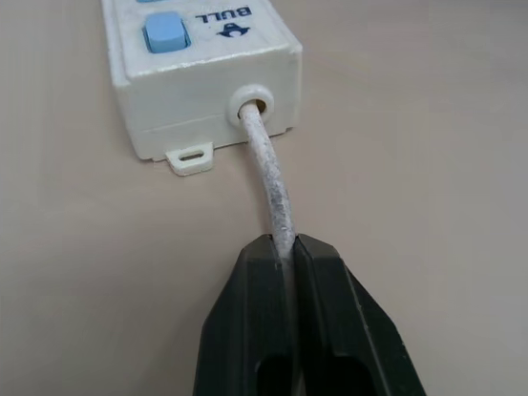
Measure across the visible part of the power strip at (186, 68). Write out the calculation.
True size ~ 5.7 cm
Endpoints: (112, 78), (302, 54)
Size in pixels = sqrt((302 - 112)**2 + (78 - 54)**2) = 192 px
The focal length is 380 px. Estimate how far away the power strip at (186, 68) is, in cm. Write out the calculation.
Distance from the camera = focal length * true size / size in pixels = 380 * 5.7 / 192 = 11.3 cm
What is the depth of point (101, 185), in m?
0.123
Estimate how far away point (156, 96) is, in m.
0.111
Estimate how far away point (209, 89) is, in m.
0.113
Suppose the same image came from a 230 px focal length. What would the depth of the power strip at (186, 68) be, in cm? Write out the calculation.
Distance from the camera = focal length * true size / size in pixels = 230 * 5.7 / 192 = 6.8 cm
